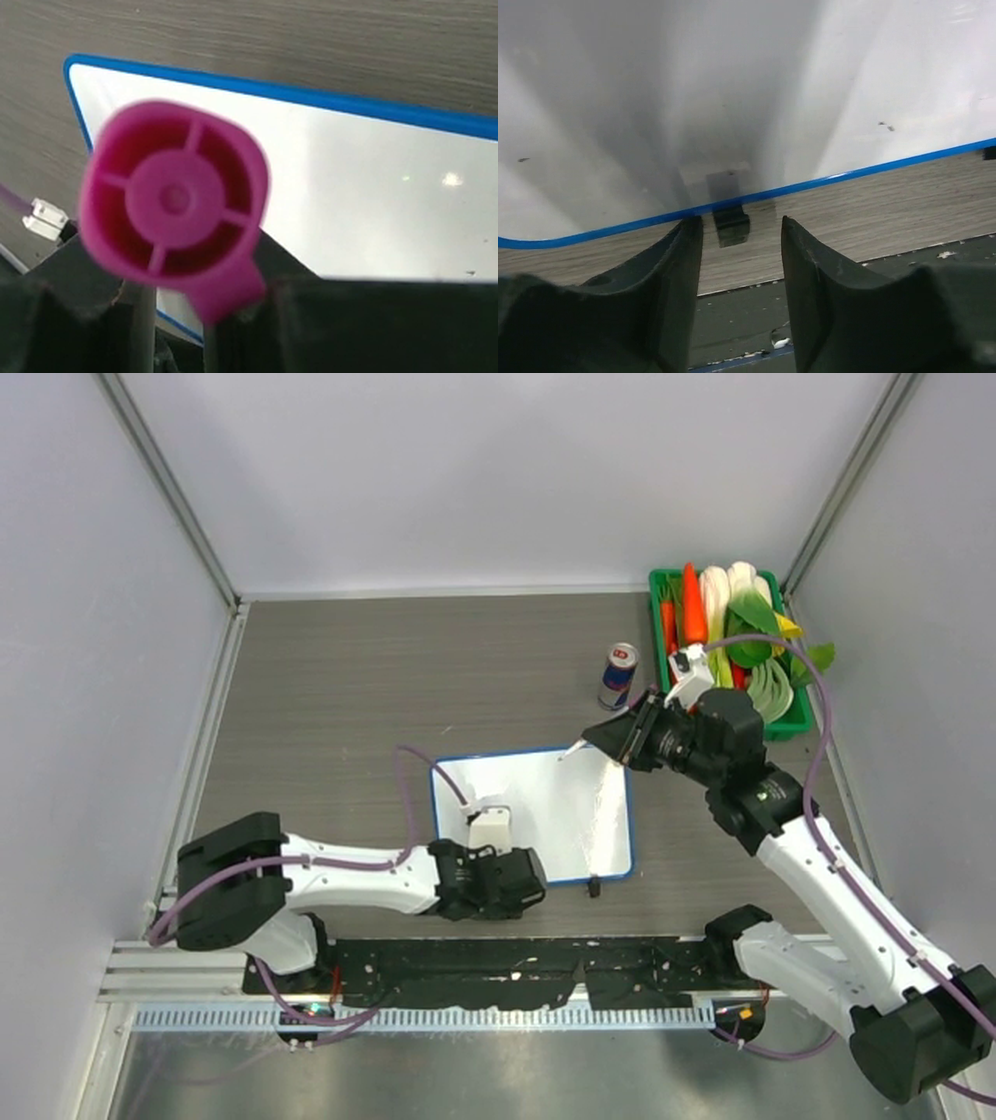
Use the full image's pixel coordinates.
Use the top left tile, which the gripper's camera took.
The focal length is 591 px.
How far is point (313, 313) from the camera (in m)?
0.035
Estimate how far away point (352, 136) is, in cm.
22.5
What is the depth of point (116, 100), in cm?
33.3
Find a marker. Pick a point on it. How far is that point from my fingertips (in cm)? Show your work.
Where the fingertips would meet: at (180, 183), depth ≈ 14.9 cm
Marker: at (175, 203), depth ≈ 6.4 cm
Ahead = object depth − fingertip depth = 6.4 − 14.9 = -8.5 cm
Right of the fingertips ≈ 0.1 cm
Down from the fingertips ≈ -0.8 cm
Straight-line distance = √(ahead² + right² + down²) = √((-8.5)² + 0.1² + (-0.8)²) = 8.5 cm
